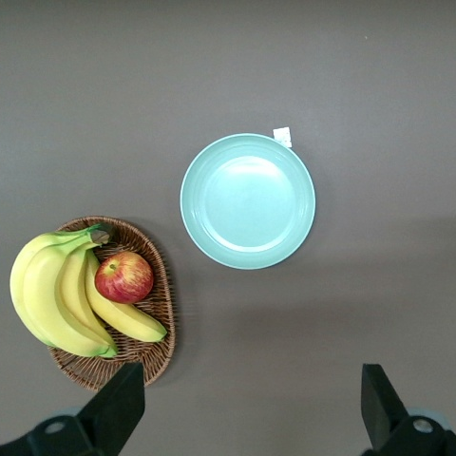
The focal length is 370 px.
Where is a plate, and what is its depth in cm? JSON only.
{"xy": [248, 190], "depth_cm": 55.4}
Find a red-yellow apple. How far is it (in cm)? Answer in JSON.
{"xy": [125, 275], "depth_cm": 51.2}
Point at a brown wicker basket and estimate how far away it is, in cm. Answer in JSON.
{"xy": [91, 372], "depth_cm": 57.9}
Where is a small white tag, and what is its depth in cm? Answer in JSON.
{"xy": [281, 135], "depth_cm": 54.8}
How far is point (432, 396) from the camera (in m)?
0.582
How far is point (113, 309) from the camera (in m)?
0.535
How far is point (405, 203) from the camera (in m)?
0.552
